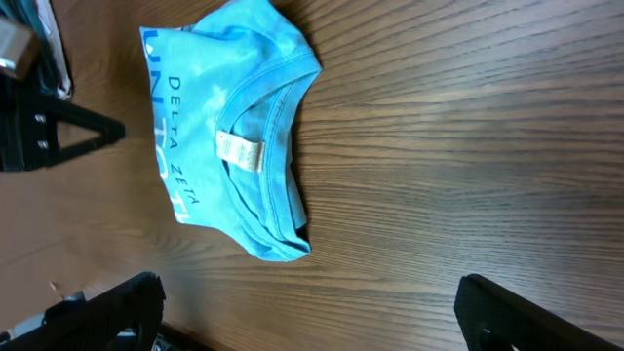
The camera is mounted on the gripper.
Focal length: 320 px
<question>I'm wondering whether the white care label at (239, 151) is less wide than 1 centimeter. (yes/no)</question>
<answer>No</answer>
<question>How much does the white care label at (239, 151) measure along its longest side?</question>
<answer>around 4.4 centimeters</answer>
